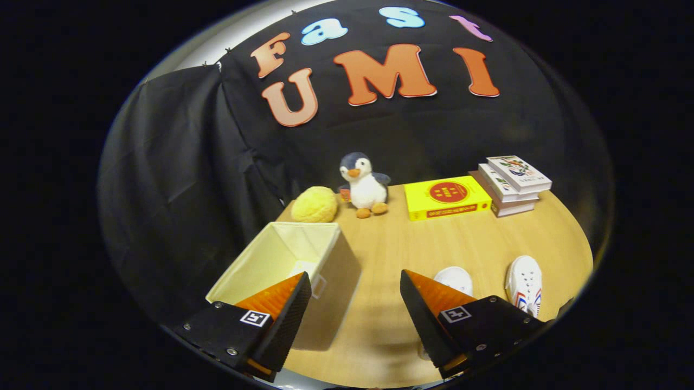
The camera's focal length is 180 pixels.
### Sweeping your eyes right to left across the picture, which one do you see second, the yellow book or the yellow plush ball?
The yellow plush ball

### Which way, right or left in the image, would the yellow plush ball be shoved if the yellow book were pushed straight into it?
Left

